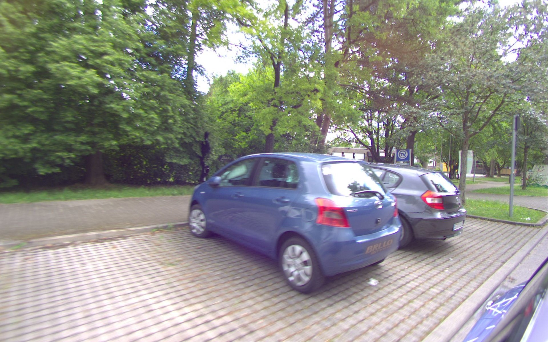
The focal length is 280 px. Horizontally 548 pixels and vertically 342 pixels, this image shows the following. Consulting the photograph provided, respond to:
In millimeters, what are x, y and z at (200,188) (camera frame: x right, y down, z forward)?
(-1227, 343, 4951)

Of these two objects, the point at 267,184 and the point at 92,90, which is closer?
the point at 267,184

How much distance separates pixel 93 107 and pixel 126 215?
3.86 meters

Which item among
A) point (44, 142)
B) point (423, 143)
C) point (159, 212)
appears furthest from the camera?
point (423, 143)

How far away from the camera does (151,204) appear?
717 centimetres

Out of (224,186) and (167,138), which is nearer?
(224,186)

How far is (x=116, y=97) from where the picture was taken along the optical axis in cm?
826

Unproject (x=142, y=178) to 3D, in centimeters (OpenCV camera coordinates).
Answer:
(-606, 48, 1341)

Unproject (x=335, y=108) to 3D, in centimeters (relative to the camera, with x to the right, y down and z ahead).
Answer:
(271, -238, 1181)

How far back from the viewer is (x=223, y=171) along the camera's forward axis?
4.60 meters

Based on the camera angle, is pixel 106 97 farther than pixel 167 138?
No

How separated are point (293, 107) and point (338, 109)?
201 centimetres

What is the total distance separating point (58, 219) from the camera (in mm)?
5183

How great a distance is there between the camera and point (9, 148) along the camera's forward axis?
22.2 ft

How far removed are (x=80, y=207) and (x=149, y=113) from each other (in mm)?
3304

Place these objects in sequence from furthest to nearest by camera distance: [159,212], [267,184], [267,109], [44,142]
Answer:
1. [267,109]
2. [44,142]
3. [159,212]
4. [267,184]

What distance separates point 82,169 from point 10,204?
19.1 ft

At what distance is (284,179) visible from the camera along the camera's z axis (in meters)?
4.02

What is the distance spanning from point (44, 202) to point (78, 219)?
2.25 metres

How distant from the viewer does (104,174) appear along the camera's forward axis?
13.3m

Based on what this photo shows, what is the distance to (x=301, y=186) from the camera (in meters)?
3.22

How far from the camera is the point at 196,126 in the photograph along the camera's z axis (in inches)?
453

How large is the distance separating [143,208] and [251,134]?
391 inches
